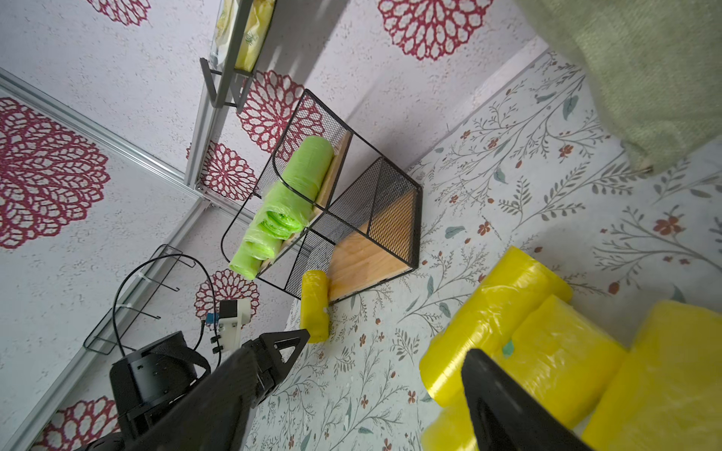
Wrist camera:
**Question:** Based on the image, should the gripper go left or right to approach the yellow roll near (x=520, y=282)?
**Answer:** right

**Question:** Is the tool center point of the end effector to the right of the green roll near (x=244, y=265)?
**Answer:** yes

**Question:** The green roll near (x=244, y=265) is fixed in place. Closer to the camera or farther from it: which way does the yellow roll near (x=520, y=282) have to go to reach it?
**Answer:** farther

